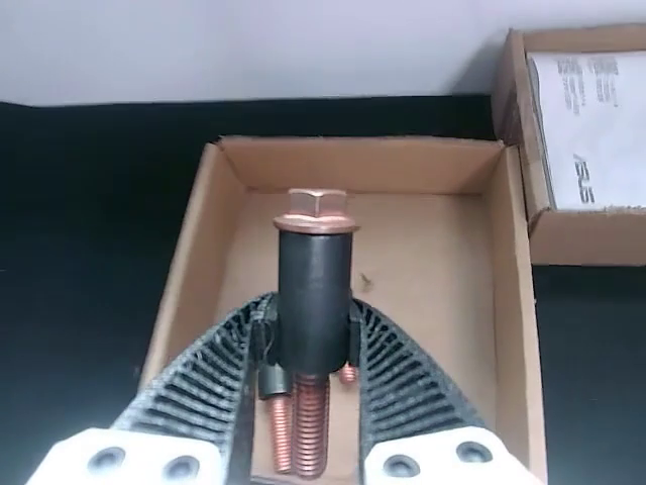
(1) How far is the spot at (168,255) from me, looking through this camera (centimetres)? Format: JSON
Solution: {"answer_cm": 29.7}
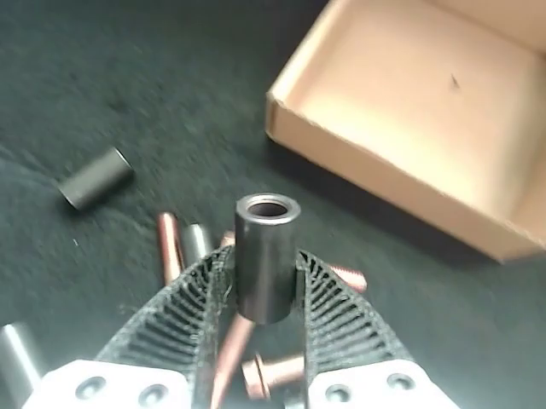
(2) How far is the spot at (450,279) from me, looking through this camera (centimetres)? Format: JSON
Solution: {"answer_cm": 22.1}
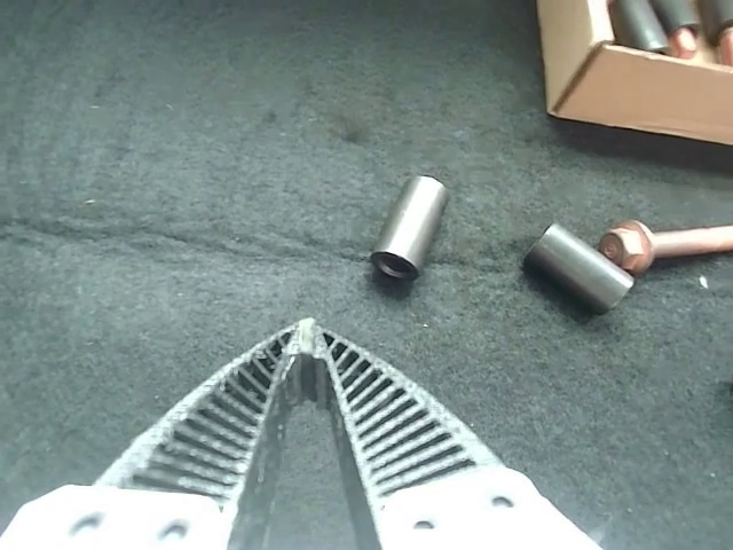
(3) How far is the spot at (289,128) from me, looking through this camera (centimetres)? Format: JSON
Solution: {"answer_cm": 20.3}
